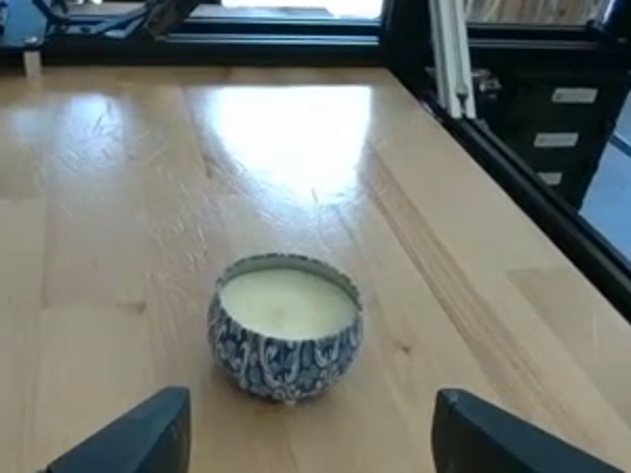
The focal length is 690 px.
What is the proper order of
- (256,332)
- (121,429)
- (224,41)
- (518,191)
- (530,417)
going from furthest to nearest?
(224,41), (518,191), (530,417), (256,332), (121,429)

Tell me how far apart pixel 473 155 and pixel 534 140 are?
0.214m

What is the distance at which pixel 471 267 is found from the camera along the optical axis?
0.373 meters

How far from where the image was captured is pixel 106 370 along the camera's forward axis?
0.270 m

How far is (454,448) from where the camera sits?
0.314ft

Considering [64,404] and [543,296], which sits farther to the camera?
[543,296]

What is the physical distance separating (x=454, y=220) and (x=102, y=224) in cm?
20.2

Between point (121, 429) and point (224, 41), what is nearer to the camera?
point (121, 429)

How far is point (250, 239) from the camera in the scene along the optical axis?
36.7 centimetres

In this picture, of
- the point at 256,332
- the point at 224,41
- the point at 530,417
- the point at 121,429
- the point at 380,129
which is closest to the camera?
the point at 121,429

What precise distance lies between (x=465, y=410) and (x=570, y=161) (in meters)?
0.668

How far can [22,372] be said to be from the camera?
26.2 cm

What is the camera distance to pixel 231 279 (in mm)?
282

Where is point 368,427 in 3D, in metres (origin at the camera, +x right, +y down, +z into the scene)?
(0.020, 0.075, 0.265)

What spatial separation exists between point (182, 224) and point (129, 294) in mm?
68

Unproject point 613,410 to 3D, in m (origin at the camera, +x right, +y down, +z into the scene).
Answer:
(0.124, 0.074, 0.295)

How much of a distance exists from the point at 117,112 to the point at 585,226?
31.4cm

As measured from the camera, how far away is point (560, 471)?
7.6 cm

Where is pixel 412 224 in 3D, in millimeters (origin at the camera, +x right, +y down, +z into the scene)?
(54, -6, 403)

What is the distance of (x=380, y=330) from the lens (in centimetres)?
31.8

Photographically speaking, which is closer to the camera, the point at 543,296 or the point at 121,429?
the point at 121,429

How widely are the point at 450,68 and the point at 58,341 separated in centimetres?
38.1

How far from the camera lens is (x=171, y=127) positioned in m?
0.469
